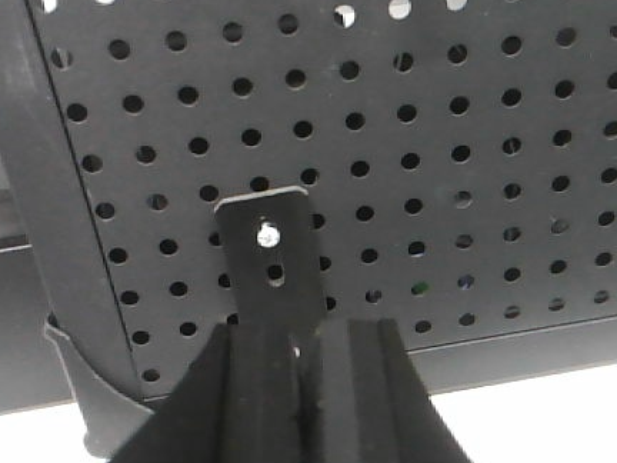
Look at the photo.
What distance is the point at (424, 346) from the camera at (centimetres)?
24.9 cm

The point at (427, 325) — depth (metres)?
0.248 m

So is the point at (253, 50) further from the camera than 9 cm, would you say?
yes

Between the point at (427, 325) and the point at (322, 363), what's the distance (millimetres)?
158 mm

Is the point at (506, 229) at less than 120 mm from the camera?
no

